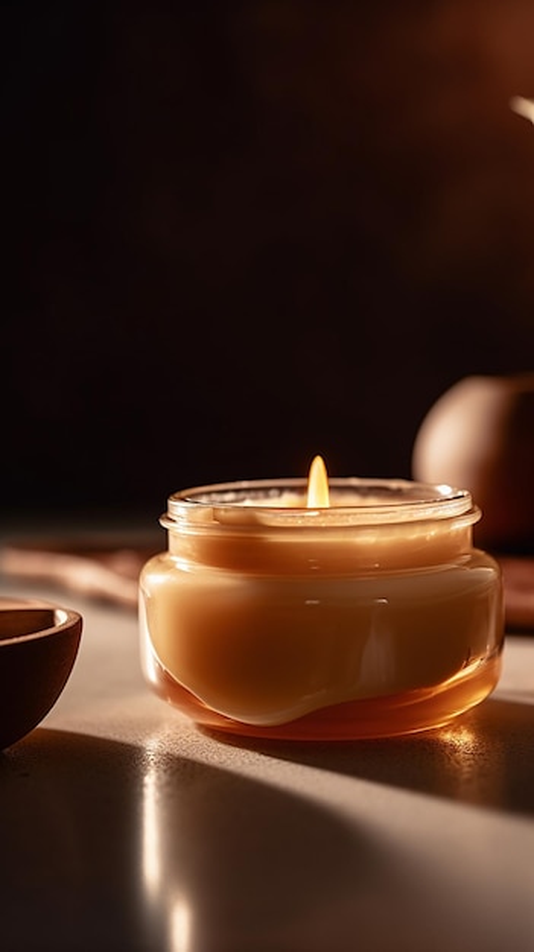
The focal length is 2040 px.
Taking depth into account, the jar rim at pixel x=340, y=510 and the candle at pixel x=323, y=607 are 23 mm apart.
A gripper closing on the candle at pixel x=323, y=607 needs an opening of about 82 mm.
The distance from the camera to the jar rim is 466 mm.
The range from the camera to the candle at pixel x=323, y=607 is 459 mm.
Physically, the jar rim is about 73 mm in length.
